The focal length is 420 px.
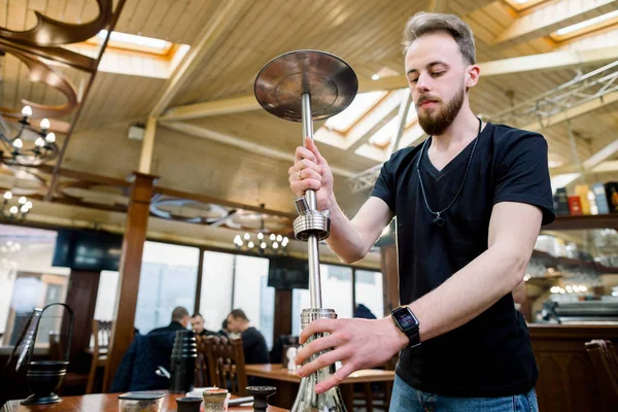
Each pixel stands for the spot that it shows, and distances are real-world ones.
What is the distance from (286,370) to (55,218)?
6374 millimetres

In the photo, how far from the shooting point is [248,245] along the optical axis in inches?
312

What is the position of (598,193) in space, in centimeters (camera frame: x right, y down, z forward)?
(231, -10, 335)

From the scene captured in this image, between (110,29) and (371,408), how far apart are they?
13.4 feet

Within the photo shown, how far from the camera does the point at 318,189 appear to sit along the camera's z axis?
30.3 inches

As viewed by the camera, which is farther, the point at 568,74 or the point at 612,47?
the point at 568,74

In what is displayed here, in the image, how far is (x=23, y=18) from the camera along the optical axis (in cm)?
356

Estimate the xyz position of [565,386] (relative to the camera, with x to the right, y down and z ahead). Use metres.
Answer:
(1.61, 1.13, 2.64)

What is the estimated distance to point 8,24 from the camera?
3.63 m

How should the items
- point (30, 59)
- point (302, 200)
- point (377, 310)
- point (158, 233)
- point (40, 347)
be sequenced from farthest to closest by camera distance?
1. point (377, 310)
2. point (158, 233)
3. point (40, 347)
4. point (30, 59)
5. point (302, 200)

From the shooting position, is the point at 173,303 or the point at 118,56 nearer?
the point at 118,56

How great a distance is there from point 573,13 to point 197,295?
8.34 metres

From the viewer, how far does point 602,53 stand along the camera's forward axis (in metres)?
4.50

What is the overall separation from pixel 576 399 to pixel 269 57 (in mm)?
4134

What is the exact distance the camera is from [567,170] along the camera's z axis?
7.71 meters

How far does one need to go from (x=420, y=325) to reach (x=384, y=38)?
16.4 feet

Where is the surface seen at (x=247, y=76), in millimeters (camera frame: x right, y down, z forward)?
(-748, -1578, 5133)

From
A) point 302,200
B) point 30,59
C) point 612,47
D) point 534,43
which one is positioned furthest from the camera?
point 534,43

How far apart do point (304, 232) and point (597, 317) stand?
3.21 m

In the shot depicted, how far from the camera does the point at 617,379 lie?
5.49 feet

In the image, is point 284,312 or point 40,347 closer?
point 40,347

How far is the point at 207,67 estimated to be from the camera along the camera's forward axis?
4742 mm

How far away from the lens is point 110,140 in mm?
6336
